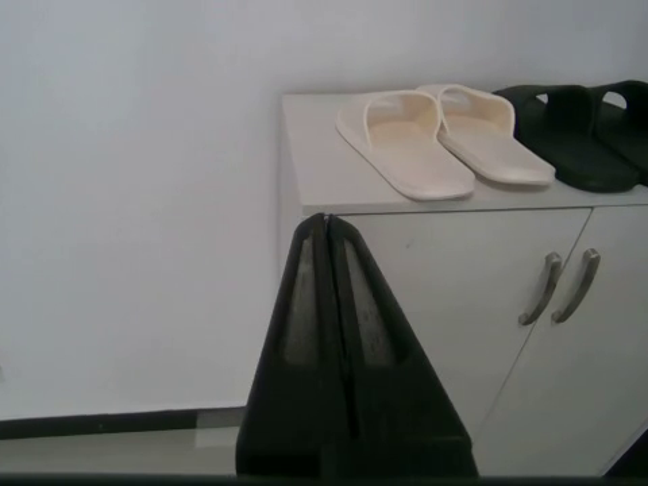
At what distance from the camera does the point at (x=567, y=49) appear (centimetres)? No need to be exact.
55 cm.
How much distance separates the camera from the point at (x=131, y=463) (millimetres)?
763 mm.
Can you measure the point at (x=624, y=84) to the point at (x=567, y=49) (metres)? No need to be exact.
0.16 m.
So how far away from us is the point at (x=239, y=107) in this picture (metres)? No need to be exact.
0.51 m.
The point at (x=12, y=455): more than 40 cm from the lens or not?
Yes.
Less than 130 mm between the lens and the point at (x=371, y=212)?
No.
